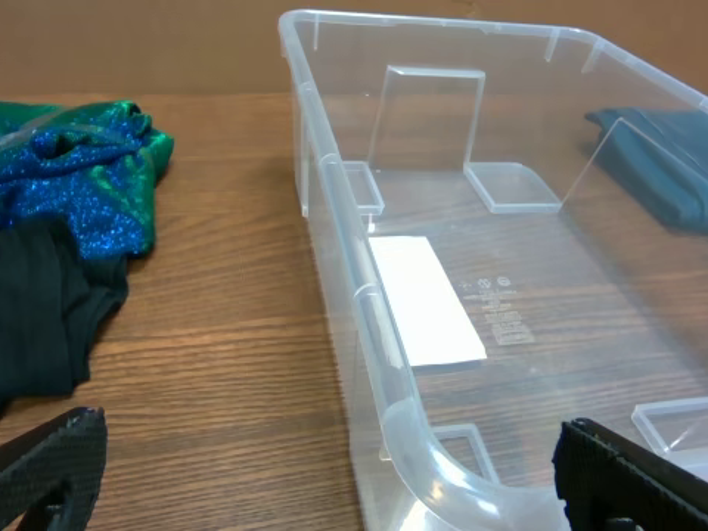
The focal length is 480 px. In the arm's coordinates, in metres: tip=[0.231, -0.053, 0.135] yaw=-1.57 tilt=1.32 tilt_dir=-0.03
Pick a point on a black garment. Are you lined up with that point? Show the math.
Black garment: at (14, 301)
Going straight down, the gripper lands: below the image
Error right in the image ~ -0.164 m
Error up in the image ~ 0.134 m
Image right, in the arm's axes = (cos(yaw), sin(yaw)) = (cos(-1.57), sin(-1.57)) = (0.001, -1.000)
Image up, in the arm's axes = (-sin(yaw), cos(yaw)) = (1.000, 0.001)
Move = error right * image right + error up * image up = -0.164 * (0.001, -1.000) + 0.134 * (1.000, 0.001) = (0.134, 0.164) m
Goal = tip + move = (0.231, -0.053) + (0.134, 0.164) = (0.365, 0.111) m
Length of the move = sqrt(0.134**2 + 0.164**2) = 0.212 m
Lined up (within 0.02 m)? 0.212 >= 0.02, so no
